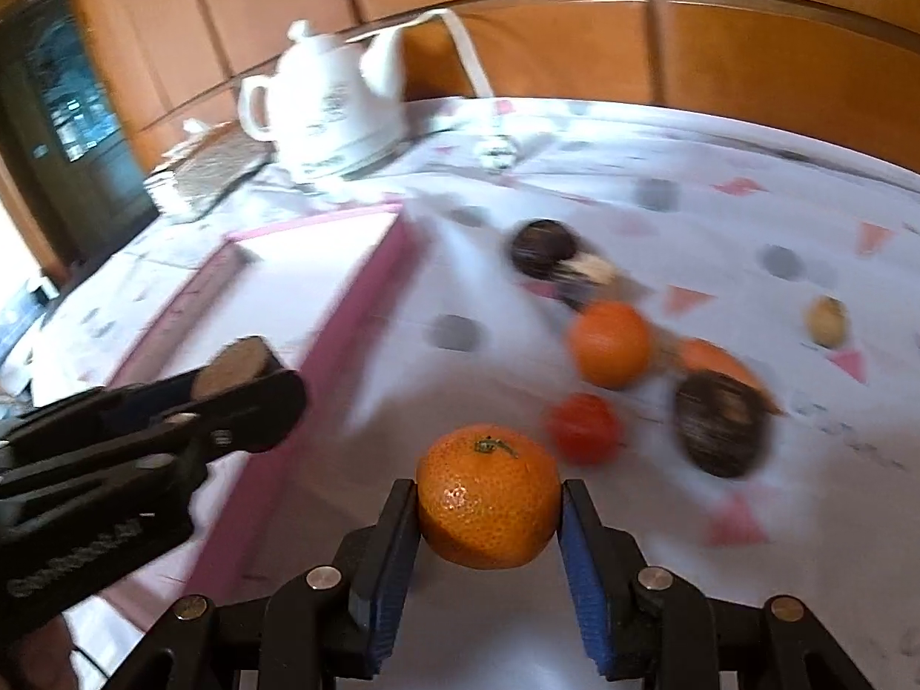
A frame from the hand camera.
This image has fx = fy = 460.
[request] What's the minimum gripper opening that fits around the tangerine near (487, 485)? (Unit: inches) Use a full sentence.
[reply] In reality, the tangerine near (487, 485) is 1.4in wide.
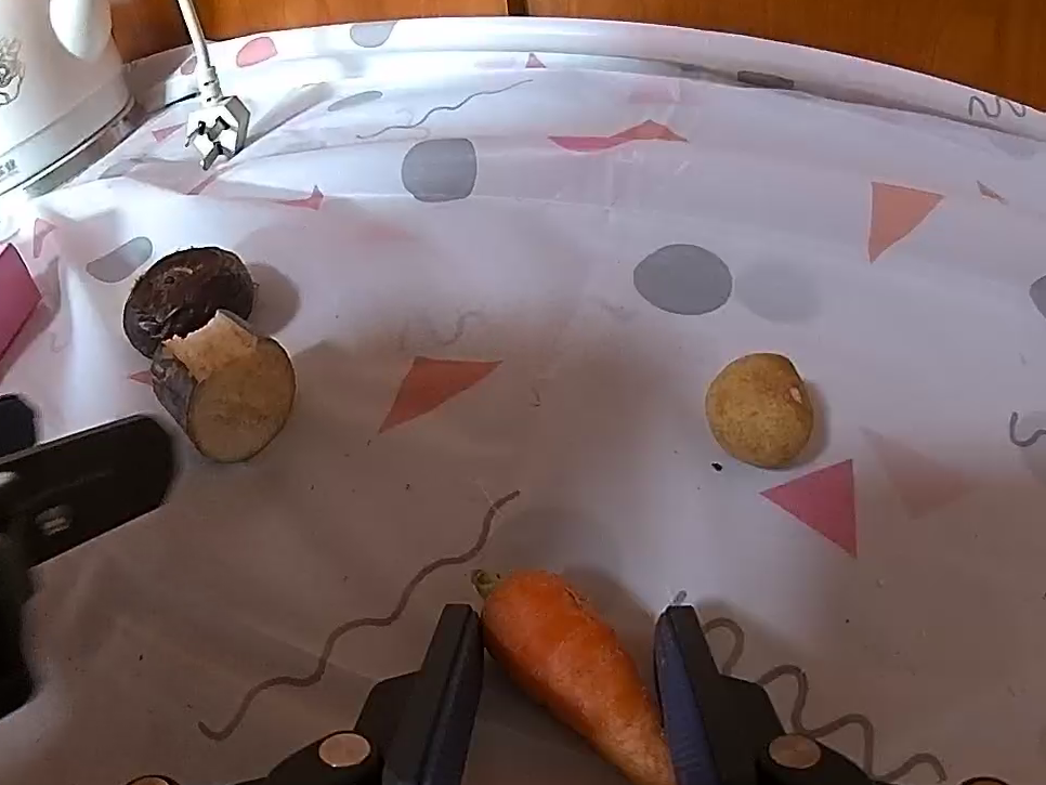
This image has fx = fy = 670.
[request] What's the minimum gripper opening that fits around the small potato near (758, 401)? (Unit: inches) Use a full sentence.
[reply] In reality, the small potato near (758, 401) is 0.9in wide.
